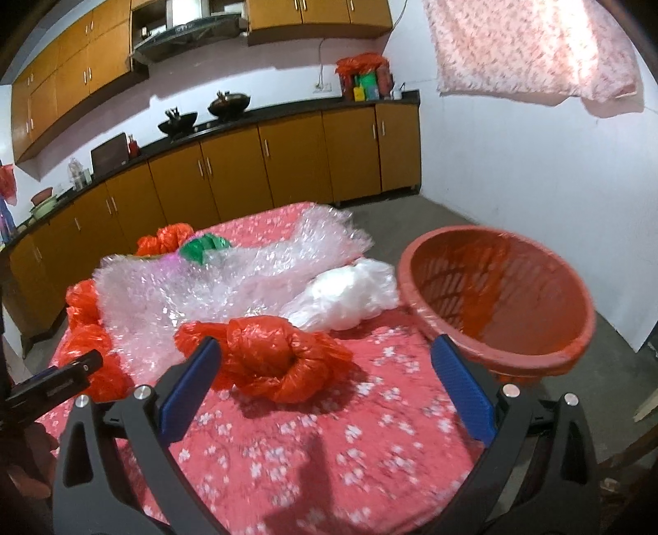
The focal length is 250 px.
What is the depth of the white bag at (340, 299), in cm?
22.1
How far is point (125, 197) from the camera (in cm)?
125.1
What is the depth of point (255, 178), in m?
1.52
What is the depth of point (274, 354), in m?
0.15
